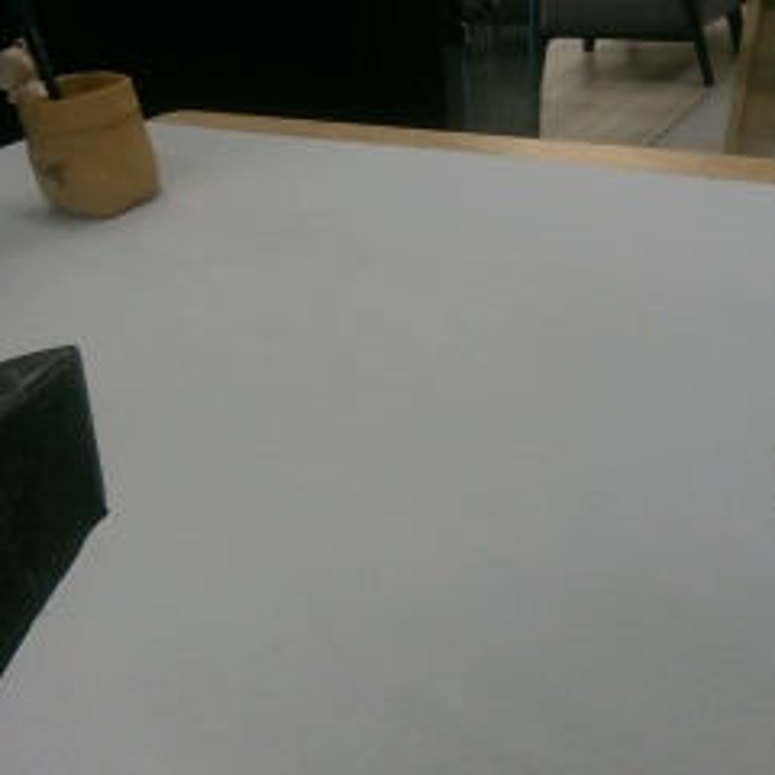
The real-world width of the cup is close to 78 millimetres.
Between the cup at pixel [95, 143] and the brush handle at pixel [37, 59], the distance is 63 millimetres.
The depth of the brush handle is 438 millimetres.
